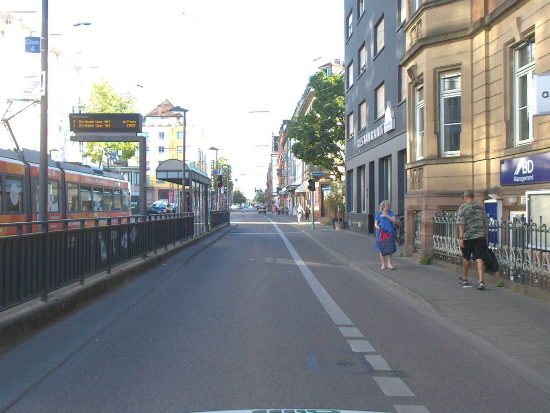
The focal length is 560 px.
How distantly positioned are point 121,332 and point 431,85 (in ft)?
34.9

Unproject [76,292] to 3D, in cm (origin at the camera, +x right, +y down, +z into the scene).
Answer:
(-288, 118, 800)

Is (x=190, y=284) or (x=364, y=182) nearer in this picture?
(x=190, y=284)

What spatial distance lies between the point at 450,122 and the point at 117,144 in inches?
331

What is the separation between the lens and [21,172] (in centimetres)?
1844

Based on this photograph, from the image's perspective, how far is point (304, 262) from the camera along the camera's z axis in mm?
15844

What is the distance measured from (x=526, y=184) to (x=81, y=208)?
61.8 ft

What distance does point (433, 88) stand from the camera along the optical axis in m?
14.5

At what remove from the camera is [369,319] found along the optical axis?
790cm

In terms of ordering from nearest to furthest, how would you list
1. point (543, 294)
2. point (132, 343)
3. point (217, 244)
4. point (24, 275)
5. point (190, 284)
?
point (24, 275) → point (132, 343) → point (543, 294) → point (190, 284) → point (217, 244)

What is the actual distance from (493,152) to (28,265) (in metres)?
10.6

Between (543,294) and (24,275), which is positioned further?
(543,294)

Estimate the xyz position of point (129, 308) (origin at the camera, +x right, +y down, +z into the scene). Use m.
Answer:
(-2.21, 1.47, 8.39)

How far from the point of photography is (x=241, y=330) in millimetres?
7194

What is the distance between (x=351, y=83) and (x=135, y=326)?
25550 mm

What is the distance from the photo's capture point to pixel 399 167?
21.2 meters

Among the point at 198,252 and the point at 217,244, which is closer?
the point at 198,252

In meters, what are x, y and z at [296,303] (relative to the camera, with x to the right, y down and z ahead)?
(0.35, 1.52, 9.13)

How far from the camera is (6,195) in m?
17.3

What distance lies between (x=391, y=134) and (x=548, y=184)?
12058mm

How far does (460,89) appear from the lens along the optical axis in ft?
46.7

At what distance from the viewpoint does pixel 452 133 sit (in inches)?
700

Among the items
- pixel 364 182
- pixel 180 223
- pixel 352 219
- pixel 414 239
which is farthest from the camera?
pixel 352 219
